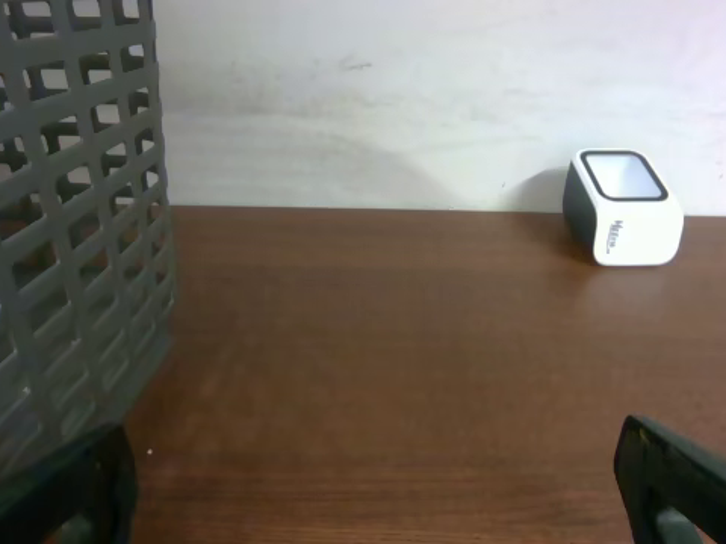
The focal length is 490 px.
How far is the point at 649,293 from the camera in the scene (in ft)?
1.52

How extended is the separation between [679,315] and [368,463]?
32.3 centimetres

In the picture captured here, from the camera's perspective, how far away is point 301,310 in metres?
0.44

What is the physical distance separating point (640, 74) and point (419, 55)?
0.26 m

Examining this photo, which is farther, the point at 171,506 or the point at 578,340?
the point at 578,340

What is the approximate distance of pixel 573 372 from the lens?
368 millimetres

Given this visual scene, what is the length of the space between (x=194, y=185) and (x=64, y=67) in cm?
43.2

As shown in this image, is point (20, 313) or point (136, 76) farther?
point (136, 76)

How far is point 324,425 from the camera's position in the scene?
32.6cm

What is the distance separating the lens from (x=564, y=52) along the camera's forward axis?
54.3 centimetres

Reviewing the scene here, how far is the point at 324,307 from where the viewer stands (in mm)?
444

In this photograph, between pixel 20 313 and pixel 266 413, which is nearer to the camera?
pixel 20 313

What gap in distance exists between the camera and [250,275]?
0.49 meters

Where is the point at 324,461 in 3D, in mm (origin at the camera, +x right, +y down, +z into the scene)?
(-23, 116, 301)

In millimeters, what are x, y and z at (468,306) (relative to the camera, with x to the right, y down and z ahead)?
(96, 31, 446)

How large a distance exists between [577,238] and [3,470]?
53.5 centimetres

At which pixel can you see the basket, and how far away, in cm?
(15, 241), 19.5 cm

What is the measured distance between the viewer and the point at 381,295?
46.1 centimetres
